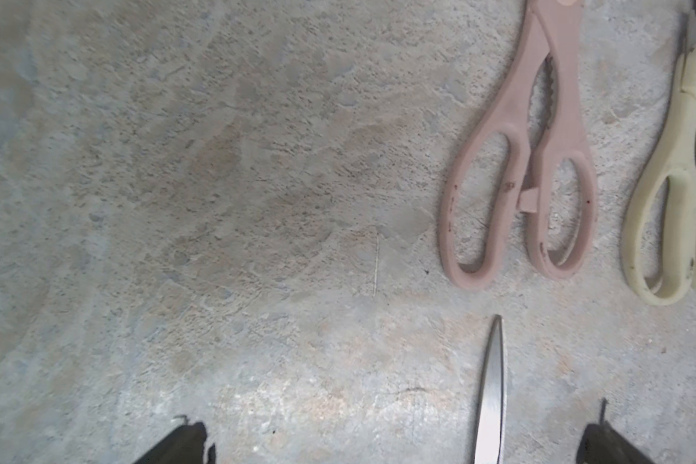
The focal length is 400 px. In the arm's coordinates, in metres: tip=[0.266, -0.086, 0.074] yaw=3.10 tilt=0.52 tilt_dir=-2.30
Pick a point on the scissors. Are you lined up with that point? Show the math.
Scissors: at (550, 33)
Going straight down, the gripper lands at: (341, 339)
Offset right in the picture ≈ 0.085 m
Offset up in the picture ≈ 0.114 m
Picture right, in the arm's axes = (cos(yaw), sin(yaw)) = (cos(3.10), sin(3.10)) = (-0.999, 0.042)
Picture up, in the arm's axes = (-sin(yaw), cos(yaw)) = (-0.042, -0.999)
Move = offset right × picture right + offset up × picture up = 0.085 × (-0.999, 0.042) + 0.114 × (-0.042, -0.999) = (-0.090, -0.110) m
New position = tip + move = (0.266, -0.086) + (-0.090, -0.110) = (0.176, -0.196) m
Length of the move = √((-0.090)² + (-0.110)²) = 0.142 m
Lined up (within 0.02 m)? 0.142 ≥ 0.02, so no
